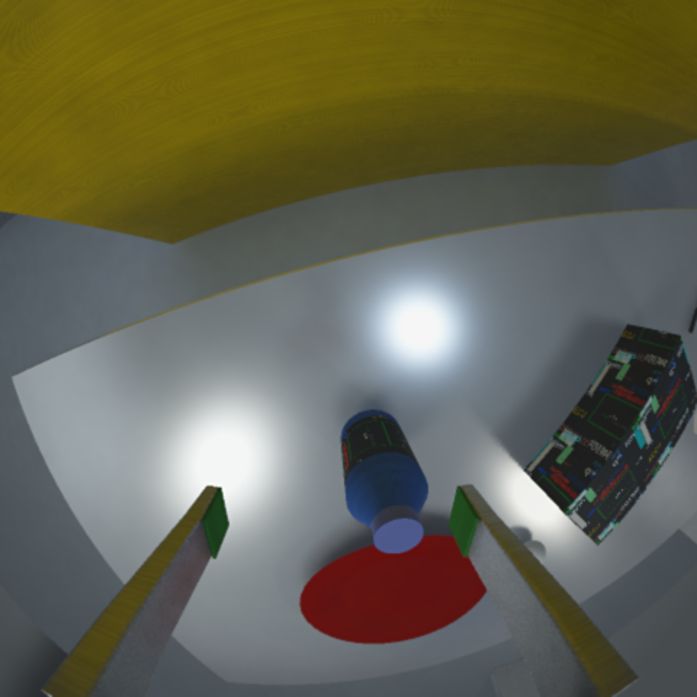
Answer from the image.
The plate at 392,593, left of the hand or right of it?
Right
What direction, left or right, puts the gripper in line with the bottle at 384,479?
Right
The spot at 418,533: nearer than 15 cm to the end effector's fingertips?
Yes
